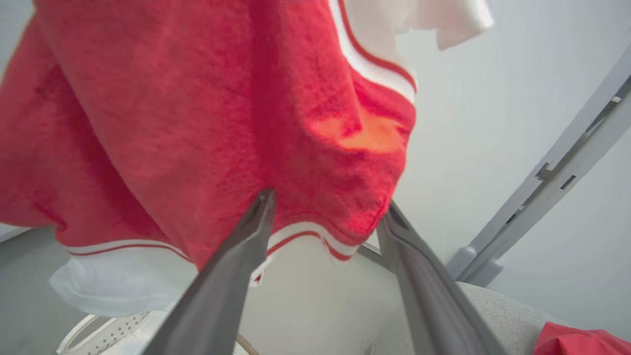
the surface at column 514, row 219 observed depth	0.548m
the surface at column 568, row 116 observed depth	0.436m
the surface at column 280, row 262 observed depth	0.714m
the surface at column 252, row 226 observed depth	0.086m
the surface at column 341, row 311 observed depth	0.635m
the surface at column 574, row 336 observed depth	0.233m
